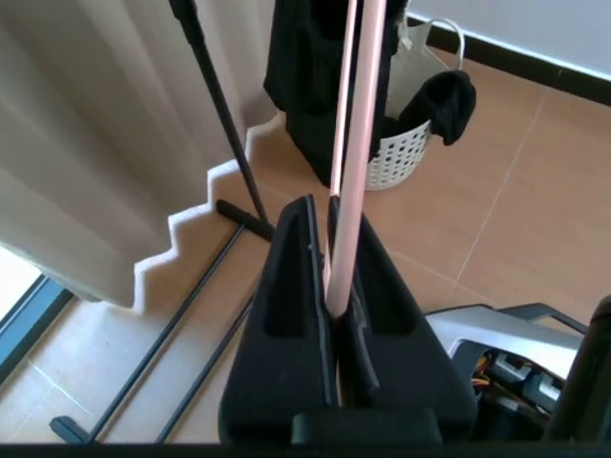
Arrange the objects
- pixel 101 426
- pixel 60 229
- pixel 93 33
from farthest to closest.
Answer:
pixel 101 426
pixel 60 229
pixel 93 33

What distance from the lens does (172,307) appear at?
1234 mm

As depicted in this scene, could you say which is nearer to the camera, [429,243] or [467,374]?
[467,374]

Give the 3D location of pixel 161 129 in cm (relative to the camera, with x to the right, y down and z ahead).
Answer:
(-34.3, -23.7, 96.2)

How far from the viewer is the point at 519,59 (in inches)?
58.33

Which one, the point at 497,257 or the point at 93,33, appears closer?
the point at 93,33

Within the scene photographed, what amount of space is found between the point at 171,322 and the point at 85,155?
57.9 centimetres

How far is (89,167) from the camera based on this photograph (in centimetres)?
83.7

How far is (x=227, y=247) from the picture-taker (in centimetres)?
130.0

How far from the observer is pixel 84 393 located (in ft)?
3.730

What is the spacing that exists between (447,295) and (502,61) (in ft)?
3.022

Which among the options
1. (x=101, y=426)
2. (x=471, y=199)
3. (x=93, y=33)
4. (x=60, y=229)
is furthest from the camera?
(x=471, y=199)

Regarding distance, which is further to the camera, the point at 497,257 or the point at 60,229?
the point at 497,257

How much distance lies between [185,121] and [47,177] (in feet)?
1.159

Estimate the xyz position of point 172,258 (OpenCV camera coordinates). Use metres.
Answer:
(-0.429, 0.096, 1.309)

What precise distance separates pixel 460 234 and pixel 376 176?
32.2cm

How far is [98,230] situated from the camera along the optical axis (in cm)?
97.5

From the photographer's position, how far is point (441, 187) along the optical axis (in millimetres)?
1365

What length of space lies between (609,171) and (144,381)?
5.109ft

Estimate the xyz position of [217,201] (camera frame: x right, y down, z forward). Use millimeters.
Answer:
(-298, -91, 1371)

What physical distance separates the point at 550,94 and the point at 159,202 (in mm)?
1390

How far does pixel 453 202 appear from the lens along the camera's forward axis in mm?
1334

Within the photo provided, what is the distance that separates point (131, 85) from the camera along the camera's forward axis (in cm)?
82.7
